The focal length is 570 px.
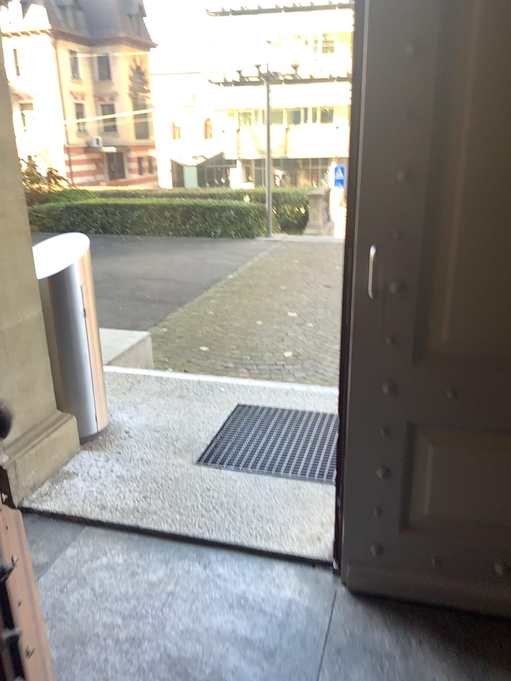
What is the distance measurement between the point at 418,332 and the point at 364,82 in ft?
2.30

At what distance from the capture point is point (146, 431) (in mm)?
3164

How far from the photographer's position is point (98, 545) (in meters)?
2.22

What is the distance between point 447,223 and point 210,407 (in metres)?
2.27

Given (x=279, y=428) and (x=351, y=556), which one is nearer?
(x=351, y=556)

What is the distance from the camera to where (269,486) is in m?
2.57

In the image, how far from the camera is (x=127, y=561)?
2137mm

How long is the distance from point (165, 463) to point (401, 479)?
140cm

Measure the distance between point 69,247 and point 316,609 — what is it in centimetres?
190

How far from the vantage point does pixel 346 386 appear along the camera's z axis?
5.89 feet

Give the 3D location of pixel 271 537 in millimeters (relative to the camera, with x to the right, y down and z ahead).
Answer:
(68, 809, 2242)

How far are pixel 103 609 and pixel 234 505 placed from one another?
0.70m

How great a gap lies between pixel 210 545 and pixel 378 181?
1506 millimetres

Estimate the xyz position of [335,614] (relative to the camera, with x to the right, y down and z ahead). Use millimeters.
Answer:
(268, 932, 1874)

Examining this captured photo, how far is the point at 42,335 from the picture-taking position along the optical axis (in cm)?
256

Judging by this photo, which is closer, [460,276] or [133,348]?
[460,276]

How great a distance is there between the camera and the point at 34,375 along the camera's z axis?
8.36 ft

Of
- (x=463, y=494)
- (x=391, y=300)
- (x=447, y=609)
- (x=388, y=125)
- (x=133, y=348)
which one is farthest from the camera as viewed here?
(x=133, y=348)

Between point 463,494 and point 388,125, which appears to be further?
point 463,494

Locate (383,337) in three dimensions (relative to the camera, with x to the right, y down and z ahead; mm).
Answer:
(374, 14, 1644)

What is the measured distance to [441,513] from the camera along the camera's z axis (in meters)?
1.76

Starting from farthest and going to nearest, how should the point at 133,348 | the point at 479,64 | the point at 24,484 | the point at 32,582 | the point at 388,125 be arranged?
1. the point at 133,348
2. the point at 24,484
3. the point at 388,125
4. the point at 479,64
5. the point at 32,582

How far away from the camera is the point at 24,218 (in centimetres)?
241
